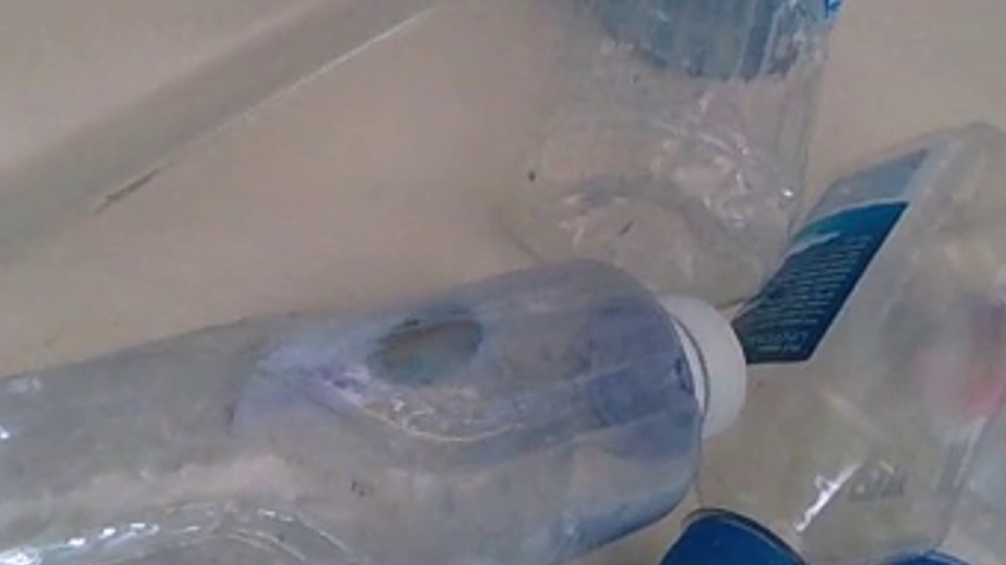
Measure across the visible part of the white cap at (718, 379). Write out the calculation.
Real size ≈ 2.8 cm
Endpoints: (694, 301), (733, 425)
Size in pixels = √((733 − 694)² + (425 − 301)²) = 130 px
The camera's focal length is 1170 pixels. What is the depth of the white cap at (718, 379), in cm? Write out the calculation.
Distance from the camera = focal length × real size ÷ size in pixels = 1170 × 2.8 ÷ 130 = 25.2 cm
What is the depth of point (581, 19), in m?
0.269
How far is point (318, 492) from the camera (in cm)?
17.3
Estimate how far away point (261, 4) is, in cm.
19.4
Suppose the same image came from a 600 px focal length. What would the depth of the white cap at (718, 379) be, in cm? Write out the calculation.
Distance from the camera = focal length × real size ÷ size in pixels = 600 × 2.8 ÷ 130 = 12.9 cm
